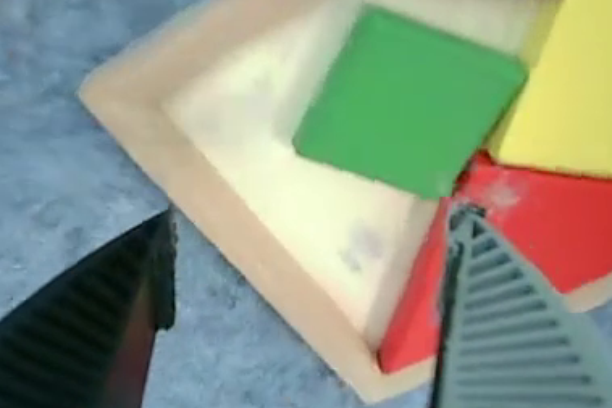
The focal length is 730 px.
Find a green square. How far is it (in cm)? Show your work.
Location: (410, 99)
Opposite edges: (326, 76), (487, 135)
Span in the image = sqrt((487 - 326)^2 + (135 - 76)^2) = 171 px
Real span ≈ 3.6 cm
Distance = focal length * real span / span in the image = 730 * 3.6 / 171 = 15.4 cm
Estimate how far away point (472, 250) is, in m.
0.109
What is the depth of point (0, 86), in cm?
15.5
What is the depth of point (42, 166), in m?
0.165
